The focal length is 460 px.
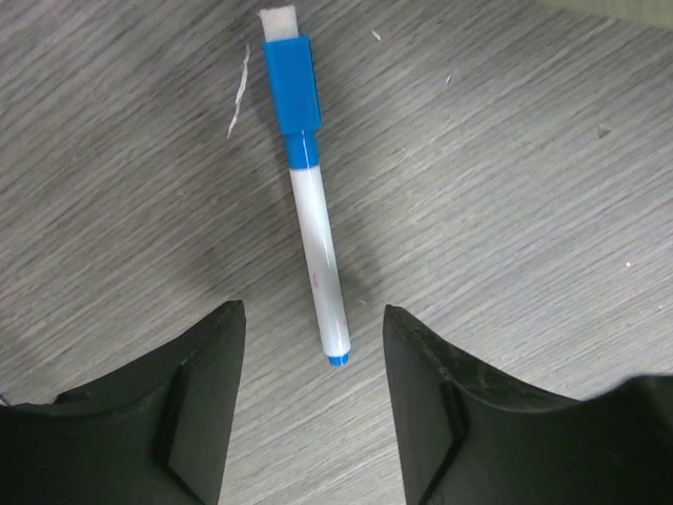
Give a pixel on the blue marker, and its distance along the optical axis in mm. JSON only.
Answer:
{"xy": [314, 237], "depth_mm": 143}

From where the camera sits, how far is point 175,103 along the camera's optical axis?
12.9cm

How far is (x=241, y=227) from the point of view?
0.147 m

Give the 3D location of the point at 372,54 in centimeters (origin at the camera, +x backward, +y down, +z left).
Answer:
(-13.0, -5.6, -1.0)

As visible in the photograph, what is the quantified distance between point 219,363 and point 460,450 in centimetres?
6.0

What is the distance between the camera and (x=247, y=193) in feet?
0.467

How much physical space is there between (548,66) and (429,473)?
0.118m

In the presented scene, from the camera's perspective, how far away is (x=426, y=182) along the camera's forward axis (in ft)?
0.481

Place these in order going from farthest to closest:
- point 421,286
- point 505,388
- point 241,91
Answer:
point 421,286 > point 241,91 > point 505,388

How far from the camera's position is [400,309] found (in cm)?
13.4

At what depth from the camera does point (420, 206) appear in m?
0.150

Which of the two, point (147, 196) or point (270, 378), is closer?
point (147, 196)

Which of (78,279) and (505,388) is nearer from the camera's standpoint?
(505,388)

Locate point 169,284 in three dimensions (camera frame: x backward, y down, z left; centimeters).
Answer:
(-15.2, 1.1, 5.7)

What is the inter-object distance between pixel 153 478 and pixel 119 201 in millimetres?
98

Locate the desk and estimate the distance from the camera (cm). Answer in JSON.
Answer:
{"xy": [117, 274], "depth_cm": 14.9}

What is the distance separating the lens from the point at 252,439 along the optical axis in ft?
0.600

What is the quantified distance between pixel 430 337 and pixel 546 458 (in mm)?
61

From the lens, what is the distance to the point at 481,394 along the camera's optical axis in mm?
74
